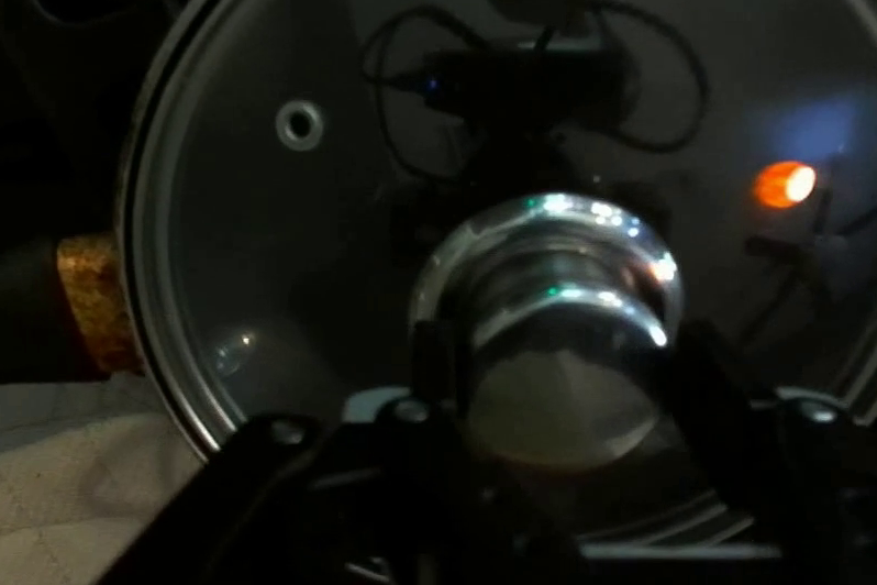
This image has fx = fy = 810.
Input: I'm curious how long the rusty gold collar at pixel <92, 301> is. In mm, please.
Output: 35 millimeters.
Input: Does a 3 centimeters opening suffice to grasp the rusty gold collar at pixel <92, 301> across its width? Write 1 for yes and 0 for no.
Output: 1
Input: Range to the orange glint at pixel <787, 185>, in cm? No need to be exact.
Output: 18 centimeters.
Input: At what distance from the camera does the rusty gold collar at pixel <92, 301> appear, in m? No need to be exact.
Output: 0.19 meters.
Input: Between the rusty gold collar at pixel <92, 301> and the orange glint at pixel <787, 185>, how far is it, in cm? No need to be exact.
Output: 16 centimeters.
